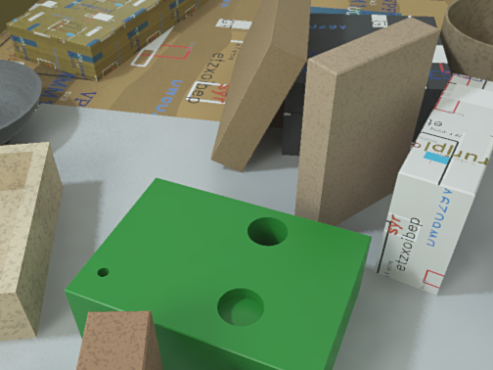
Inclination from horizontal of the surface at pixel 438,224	90 deg
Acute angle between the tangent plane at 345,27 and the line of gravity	90 deg
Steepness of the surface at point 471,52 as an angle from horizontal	90 deg
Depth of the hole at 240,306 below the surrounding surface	7 mm
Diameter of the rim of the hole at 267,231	20 mm
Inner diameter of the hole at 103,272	6 mm
